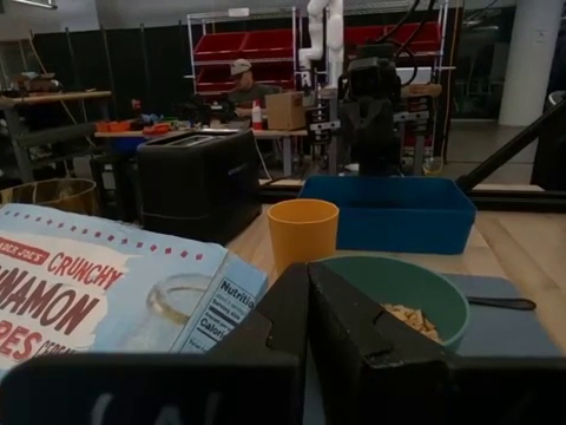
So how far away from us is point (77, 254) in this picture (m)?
0.236

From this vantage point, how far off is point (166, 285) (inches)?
8.1

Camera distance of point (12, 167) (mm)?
3699

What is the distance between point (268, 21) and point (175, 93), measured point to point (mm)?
1466

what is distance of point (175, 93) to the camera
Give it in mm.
4866

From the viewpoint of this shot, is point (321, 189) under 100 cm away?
yes

